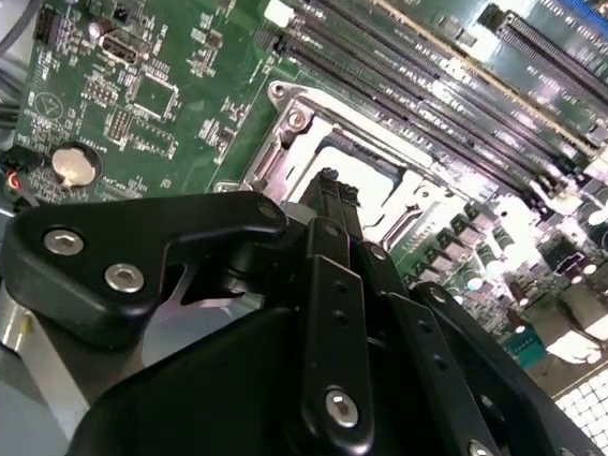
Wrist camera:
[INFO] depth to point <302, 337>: 0.08m.
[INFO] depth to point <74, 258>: 0.07m.
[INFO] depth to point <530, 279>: 0.24m.
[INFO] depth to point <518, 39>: 0.16m.
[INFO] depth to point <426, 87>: 0.18m.
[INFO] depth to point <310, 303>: 0.08m.
